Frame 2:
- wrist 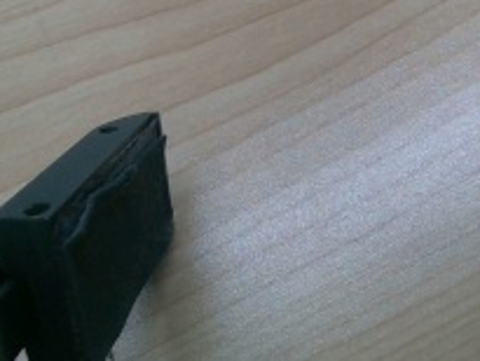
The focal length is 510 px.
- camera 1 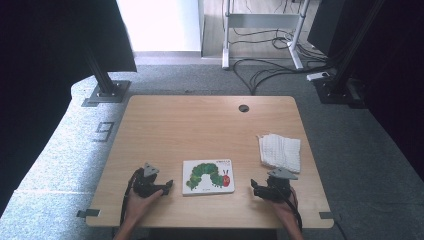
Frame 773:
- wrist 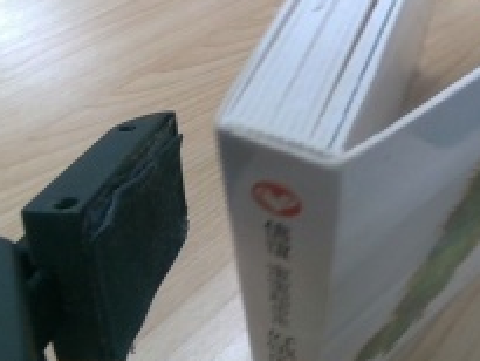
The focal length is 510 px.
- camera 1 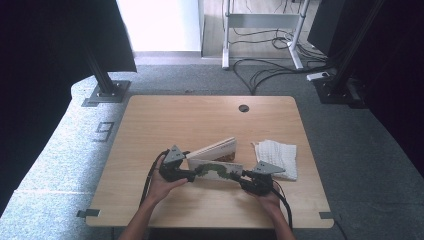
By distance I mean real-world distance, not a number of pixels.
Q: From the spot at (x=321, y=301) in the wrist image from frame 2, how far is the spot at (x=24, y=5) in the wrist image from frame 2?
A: Measured point to point, the spot at (x=321, y=301) in the wrist image from frame 2 and the spot at (x=24, y=5) in the wrist image from frame 2 are 4.0 inches apart.
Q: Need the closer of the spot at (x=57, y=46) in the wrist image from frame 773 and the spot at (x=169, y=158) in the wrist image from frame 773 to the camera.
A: Comparing the spot at (x=57, y=46) in the wrist image from frame 773 and the spot at (x=169, y=158) in the wrist image from frame 773, the smaller distance from the camera belongs to the spot at (x=169, y=158) in the wrist image from frame 773.
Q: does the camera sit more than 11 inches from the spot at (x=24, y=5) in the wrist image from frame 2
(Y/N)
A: N
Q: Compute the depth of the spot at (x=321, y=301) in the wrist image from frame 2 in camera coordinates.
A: The camera's distance to the spot at (x=321, y=301) in the wrist image from frame 2 comes out to 3.8 inches.
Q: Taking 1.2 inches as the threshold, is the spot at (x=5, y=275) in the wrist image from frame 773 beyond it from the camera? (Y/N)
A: Y
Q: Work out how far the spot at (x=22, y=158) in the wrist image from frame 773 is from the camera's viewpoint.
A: The range from the camera to the spot at (x=22, y=158) in the wrist image from frame 773 is 8.9 inches.
